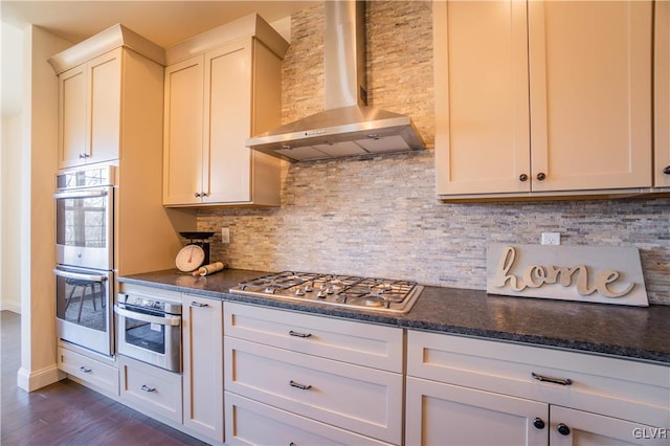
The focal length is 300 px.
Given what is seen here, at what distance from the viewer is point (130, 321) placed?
78.2 inches

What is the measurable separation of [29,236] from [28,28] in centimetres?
161

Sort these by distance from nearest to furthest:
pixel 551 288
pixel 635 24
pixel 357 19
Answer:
pixel 635 24, pixel 551 288, pixel 357 19

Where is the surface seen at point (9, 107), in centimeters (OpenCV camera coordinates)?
(-433, -154, 398)

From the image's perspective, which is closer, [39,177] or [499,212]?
[499,212]

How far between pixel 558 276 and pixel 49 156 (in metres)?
3.65

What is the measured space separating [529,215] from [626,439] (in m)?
1.01

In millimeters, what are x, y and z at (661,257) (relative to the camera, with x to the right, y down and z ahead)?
(1543, 161, 1412)

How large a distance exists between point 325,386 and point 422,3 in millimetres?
2267

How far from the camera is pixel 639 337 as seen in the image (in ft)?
3.32

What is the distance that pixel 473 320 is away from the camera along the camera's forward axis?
1.19m

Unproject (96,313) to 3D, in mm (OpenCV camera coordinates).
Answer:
(-1716, 652, 2150)

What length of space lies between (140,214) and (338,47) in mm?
1839

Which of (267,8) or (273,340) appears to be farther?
(267,8)

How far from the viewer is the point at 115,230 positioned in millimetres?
2082

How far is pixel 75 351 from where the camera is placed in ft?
7.59

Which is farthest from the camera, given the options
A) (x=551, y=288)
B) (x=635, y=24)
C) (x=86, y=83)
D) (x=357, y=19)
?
(x=86, y=83)

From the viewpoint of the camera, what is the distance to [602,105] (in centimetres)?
125

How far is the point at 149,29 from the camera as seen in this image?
2.43 meters

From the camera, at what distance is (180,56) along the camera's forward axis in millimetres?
2287

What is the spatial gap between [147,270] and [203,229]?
0.55 m

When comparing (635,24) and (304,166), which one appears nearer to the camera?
(635,24)

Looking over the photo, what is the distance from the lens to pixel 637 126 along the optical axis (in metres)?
1.21
